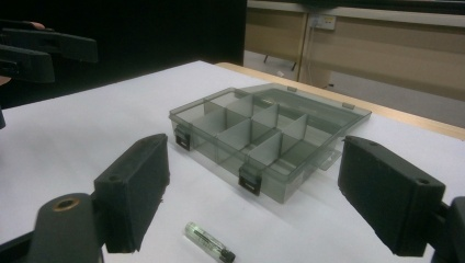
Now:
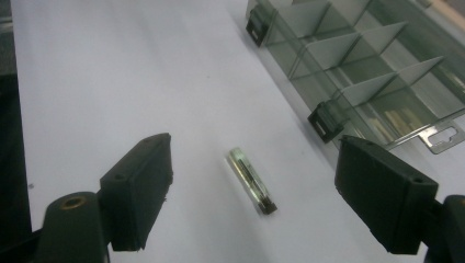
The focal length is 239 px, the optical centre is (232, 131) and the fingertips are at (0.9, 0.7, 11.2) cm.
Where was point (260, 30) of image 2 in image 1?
[185, 139]
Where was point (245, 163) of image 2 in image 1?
[200, 232]
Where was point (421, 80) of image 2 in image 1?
[308, 132]
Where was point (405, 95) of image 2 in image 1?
[304, 145]
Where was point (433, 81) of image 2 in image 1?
[315, 130]
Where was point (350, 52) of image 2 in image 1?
[252, 132]
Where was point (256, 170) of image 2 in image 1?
[210, 233]
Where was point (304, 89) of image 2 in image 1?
[229, 166]
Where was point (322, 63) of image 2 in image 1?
[237, 145]
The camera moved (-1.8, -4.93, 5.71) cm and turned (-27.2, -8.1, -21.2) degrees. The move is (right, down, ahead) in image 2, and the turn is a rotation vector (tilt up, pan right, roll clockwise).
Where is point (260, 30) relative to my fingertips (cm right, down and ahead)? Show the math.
Same point in image 1: (185, 139)
Lens distortion: small
With the camera's turn undone = (185, 139) rotated by (27.2, 8.1, 21.2) degrees = (239, 8)
Shift in y = 8 - 30 = -22 px
Pixels from centre = 8 - 131 = -123 px
Depth = (focal length × move down - pixels from centre × move ahead) / shift = (239 × (-4.93) - (-123) × 5.71) / (-22) = (-1178.27 - (-702.33)) / (-22) = -475.94 / (-22) = 21.6 cm
Right of the camera = (x - centre x) × depth / focal length = (260 - 232) × 21.6 / 239 = 2.5 cm
Down from the camera = (y - centre y) × depth / focal length = (30 - 131) × 21.6 / 239 = -9.1 cm
From the fingertips = (right, down, depth) - fingertips = (2.5, -9.1, 21.6) - (0.9, 0.7, 11.2) = (1.6, -9.8, 10.4) cm
Would the fingertips close on that exact spot? no
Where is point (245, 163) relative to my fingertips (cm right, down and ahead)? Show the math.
Same point in image 1: (200, 232)
Lens distortion: small
With the camera's turn undone = (200, 232) rotated by (27.2, 8.1, 21.2) degrees = (223, 104)
Shift in y = 104 - 163 = -59 px
Pixels from centre = 104 - 131 = -27 px
Depth = (focal length × move down - pixels from centre × move ahead) / shift = (239 × (-4.93) - (-27) × 5.71) / (-59) = (-1178.27 - (-154.17)) / (-59) = -1024.1 / (-59) = 17.4 cm
Right of the camera = (x - centre x) × depth / focal length = (245 - 232) × 17.4 / 239 = 0.9 cm
Down from the camera = (y - centre y) × depth / focal length = (163 - 131) × 17.4 / 239 = 2.3 cm
From the fingertips = (right, down, depth) - fingertips = (0.9, 2.3, 17.4) - (0.9, 0.7, 11.2) = (0.0, 1.6, 6.2) cm
Would the fingertips close on that exact spot? no
